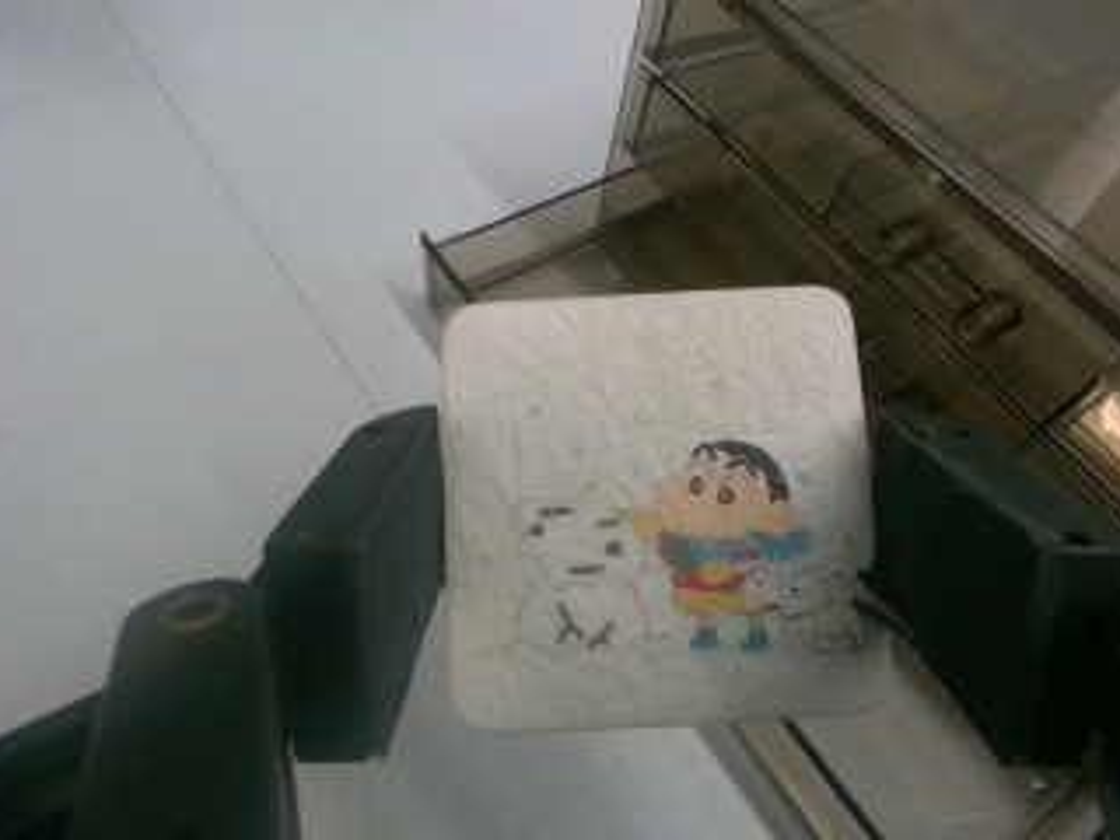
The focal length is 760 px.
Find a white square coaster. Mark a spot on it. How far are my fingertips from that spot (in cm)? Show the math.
Where the fingertips would meet: at (650, 463), depth ≈ 11.2 cm
White square coaster: at (656, 449), depth ≈ 8.8 cm
Forward = object depth − fingertip depth = 8.8 − 11.2 = -2.4 cm
Right of the fingertips ≈ -0.1 cm
Down from the fingertips ≈ -0.3 cm
Straight-line distance = √(forward² + right² + down²) = √((-2.4)² + (-0.1)² + (-0.3)²) = 2.4 cm
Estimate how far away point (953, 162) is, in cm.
16.2
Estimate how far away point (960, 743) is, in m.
0.20
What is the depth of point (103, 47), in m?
0.30
